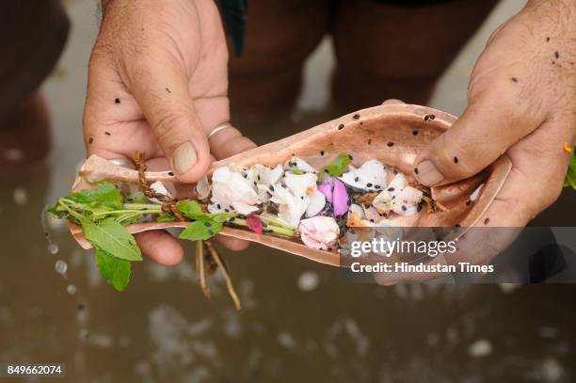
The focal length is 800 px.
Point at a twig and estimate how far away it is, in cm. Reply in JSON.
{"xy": [224, 274], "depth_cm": 48.5}
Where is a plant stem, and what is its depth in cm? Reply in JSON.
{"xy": [268, 227], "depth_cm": 43.4}
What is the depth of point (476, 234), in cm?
42.3
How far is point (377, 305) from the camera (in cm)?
63.7
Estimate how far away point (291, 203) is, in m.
0.425
